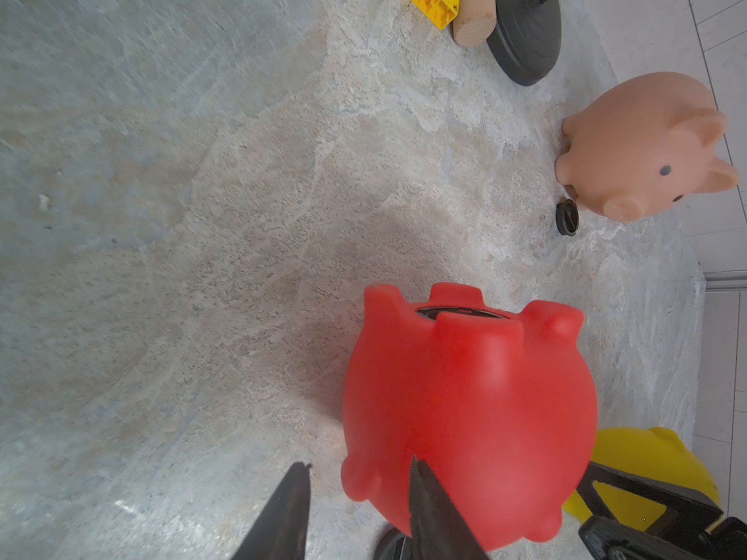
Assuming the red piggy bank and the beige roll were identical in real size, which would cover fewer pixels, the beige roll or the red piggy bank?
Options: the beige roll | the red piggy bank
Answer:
the beige roll
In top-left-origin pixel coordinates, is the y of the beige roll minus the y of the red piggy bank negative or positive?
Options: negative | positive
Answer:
negative
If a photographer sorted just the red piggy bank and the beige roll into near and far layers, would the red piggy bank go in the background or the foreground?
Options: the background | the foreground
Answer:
the foreground
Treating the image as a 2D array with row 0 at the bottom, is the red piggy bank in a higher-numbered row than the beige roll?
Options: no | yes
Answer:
no
